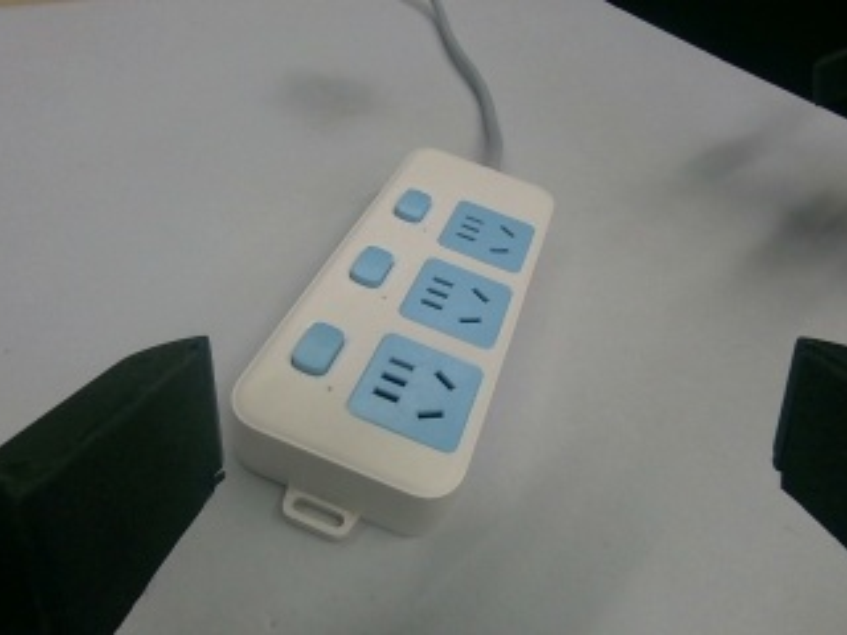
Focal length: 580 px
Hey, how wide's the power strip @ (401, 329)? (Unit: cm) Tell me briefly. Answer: Width-wise, the power strip @ (401, 329) comes in at 7.0 cm.
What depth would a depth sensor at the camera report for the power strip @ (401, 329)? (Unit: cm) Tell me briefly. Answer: Seen from the camera, the power strip @ (401, 329) lies at a depth of 18.7 cm.
